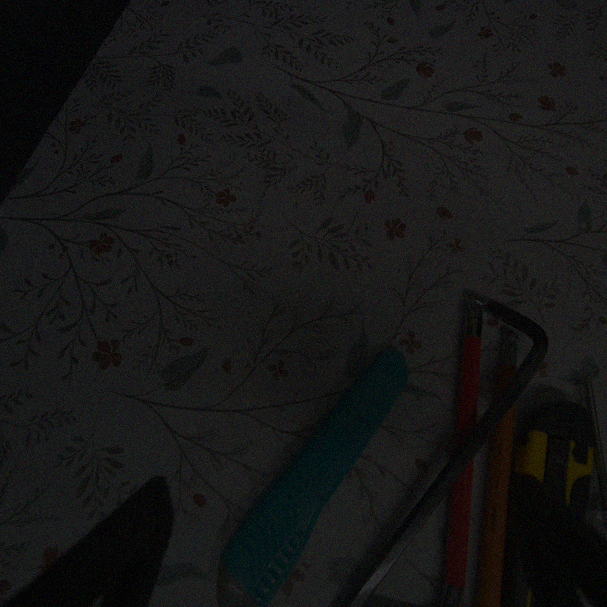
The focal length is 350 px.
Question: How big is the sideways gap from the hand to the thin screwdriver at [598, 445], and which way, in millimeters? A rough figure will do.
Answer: 156 to the right

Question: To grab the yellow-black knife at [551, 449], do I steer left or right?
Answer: right

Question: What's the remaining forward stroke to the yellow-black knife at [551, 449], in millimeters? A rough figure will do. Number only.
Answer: 76

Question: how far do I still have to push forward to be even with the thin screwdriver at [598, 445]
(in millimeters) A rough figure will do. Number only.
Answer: 86

